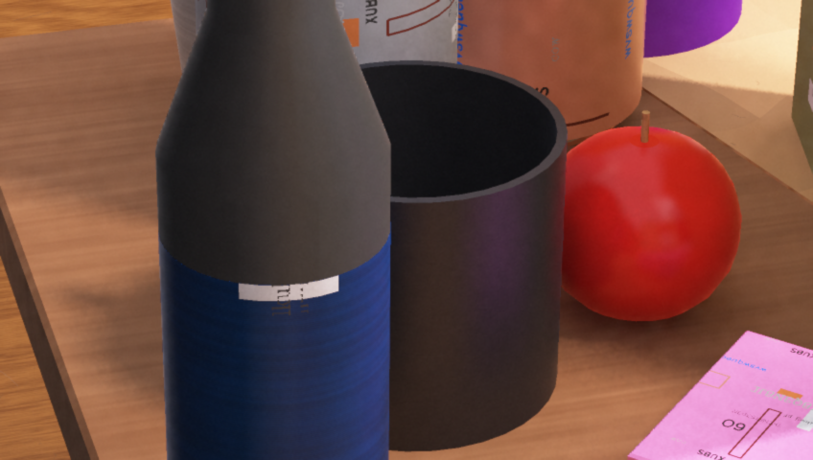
lens-to-surface at (x=380, y=127) distance (cm):
71.6
the surface at (x=678, y=32) z-depth (cm):
107.9
the surface at (x=168, y=292)/the surface at (x=79, y=447) closer to camera:
surface at (x=168, y=292)
depth to the surface at (x=780, y=391) (cm):
82.9
estimated depth of the surface at (x=284, y=241) (cm):
70.2
camera-to-surface at (x=60, y=202) distance (cm):
98.0
the surface at (x=60, y=202) distance from the surface at (x=380, y=127) (cm):
28.7
d(the surface at (x=79, y=447), the surface at (x=780, y=391)) (cm):
21.4
